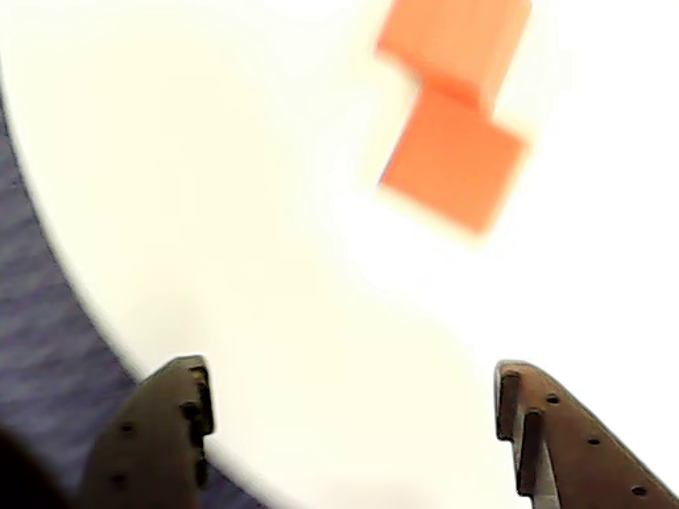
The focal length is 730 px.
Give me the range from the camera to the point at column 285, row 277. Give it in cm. 15.7cm
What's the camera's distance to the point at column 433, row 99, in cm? 13.8cm
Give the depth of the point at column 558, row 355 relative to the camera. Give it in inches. 5.6in
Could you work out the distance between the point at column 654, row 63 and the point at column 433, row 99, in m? 0.048m
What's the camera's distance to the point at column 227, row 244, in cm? 16.0cm
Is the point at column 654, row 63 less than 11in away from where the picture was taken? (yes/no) yes
